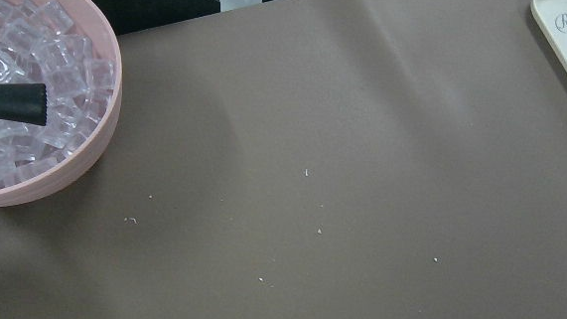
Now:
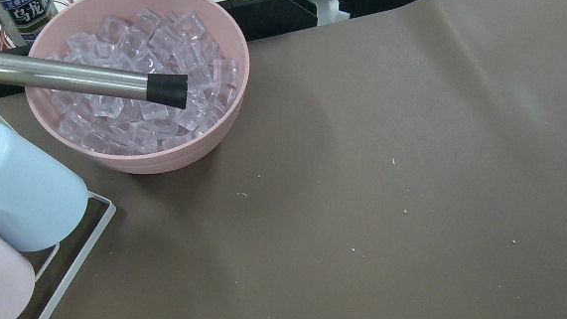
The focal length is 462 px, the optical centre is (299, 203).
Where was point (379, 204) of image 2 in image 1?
[290, 223]
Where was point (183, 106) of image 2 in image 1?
[42, 122]
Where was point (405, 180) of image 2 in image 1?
[319, 194]
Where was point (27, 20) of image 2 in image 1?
out of view
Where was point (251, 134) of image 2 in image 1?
[141, 145]
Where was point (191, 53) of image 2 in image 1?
[53, 52]
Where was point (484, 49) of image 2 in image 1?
[407, 39]
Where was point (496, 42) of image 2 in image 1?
[419, 31]
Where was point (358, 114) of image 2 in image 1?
[267, 118]
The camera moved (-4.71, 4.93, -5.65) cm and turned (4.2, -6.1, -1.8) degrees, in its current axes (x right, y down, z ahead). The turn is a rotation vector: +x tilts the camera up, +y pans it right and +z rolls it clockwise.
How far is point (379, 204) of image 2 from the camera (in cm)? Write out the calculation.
Match in image 1: (290, 223)
Lens distortion: small
Without the rotation = (290, 223) rotated by (-4.2, 6.1, 1.8) degrees = (338, 258)
Parallax in y = 258 - 204 = 54 px
Pixels from centre = 258 - 203 = 55 px
Depth = (focal length * move down - pixels from centre * move ahead) / parallax = (462 * 4.93 - 55 * (-5.65)) / 54 = (2277.66 - (-310.75)) / 54 = 2588.41 / 54 = 47.9 cm
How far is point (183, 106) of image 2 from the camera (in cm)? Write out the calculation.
Match in image 1: (42, 122)
Lens distortion: small
Without the rotation = (42, 122) rotated by (-4.2, 6.1, 1.8) degrees = (107, 153)
Parallax in x = 107 - 183 = -76 px
Pixels from centre = 107 - 299 = -192 px
Depth = (focal length * move right - pixels from centre * move ahead) / parallax = (462 * (-4.71) - (-192) * (-5.65)) / (-76) = (-2176.02 - 1084.8) / (-76) = -3260.82 / (-76) = 42.9 cm
